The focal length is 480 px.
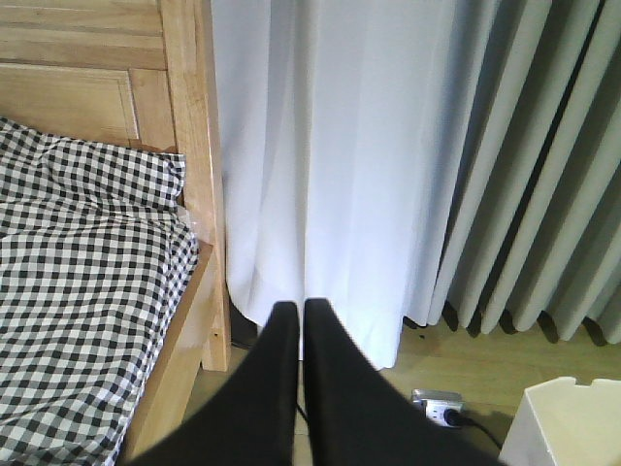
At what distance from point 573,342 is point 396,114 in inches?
36.30

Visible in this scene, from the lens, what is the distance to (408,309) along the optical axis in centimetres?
130.8

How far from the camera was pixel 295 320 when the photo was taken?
0.339 ft

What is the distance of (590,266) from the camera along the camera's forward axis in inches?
47.21

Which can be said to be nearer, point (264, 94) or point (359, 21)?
point (359, 21)

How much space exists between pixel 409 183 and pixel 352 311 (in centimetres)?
33.6

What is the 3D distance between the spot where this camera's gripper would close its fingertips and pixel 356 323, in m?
1.034

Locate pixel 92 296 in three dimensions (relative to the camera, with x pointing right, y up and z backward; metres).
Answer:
(-0.290, -0.118, -0.675)

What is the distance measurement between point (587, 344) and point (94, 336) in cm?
130.5

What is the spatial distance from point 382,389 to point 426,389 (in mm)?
1232

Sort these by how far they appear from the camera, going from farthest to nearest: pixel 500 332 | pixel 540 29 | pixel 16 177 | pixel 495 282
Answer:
pixel 500 332 → pixel 495 282 → pixel 540 29 → pixel 16 177

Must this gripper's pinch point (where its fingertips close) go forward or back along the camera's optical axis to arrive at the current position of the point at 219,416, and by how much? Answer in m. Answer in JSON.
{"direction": "back", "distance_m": 0.050}

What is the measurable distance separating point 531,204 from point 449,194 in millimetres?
181

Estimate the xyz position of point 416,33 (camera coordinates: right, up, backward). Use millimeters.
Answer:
(199, 307, -828)

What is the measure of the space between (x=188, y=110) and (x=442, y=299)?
836mm

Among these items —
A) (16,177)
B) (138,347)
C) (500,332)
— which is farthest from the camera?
(500,332)

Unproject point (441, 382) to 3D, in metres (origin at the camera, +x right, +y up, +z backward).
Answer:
(0.357, -0.433, -1.227)

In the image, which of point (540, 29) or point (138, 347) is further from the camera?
point (540, 29)

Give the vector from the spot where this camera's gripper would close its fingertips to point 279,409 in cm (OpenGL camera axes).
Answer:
(-0.3, 0.1, 4.8)

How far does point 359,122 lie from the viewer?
36.08 inches

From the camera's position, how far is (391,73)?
0.867 meters

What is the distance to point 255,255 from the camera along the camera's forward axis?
1.050 m

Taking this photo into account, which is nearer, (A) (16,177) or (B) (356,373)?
(B) (356,373)

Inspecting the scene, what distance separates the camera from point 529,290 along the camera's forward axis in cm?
126.0

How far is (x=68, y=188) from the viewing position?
2.719ft

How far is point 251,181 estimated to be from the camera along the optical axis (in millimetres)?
999

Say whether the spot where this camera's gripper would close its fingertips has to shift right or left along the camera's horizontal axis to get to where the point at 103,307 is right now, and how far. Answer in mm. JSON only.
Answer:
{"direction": "left", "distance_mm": 269}
